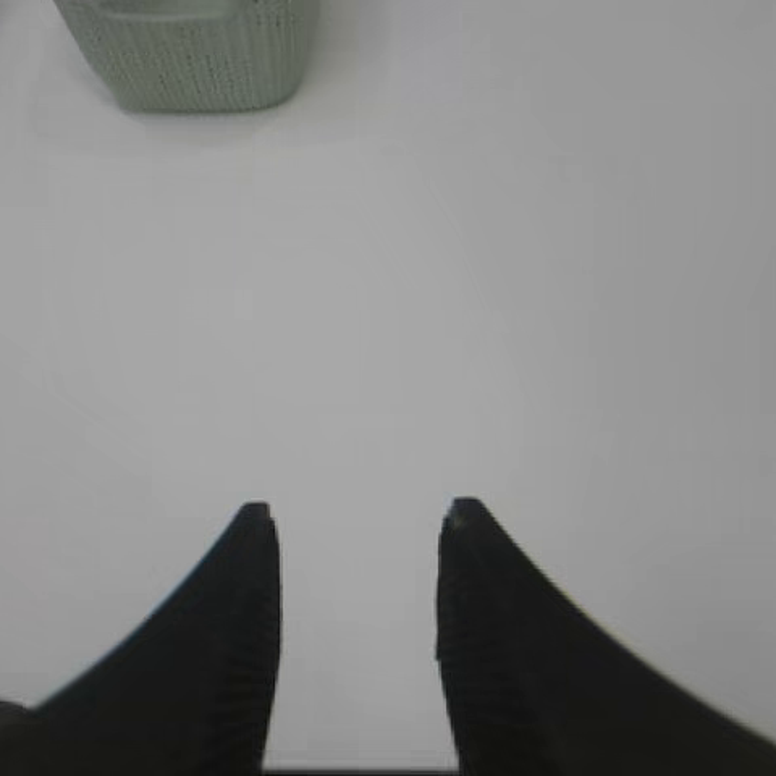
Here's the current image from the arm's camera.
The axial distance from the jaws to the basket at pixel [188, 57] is 39.2 centimetres.
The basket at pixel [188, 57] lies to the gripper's left.
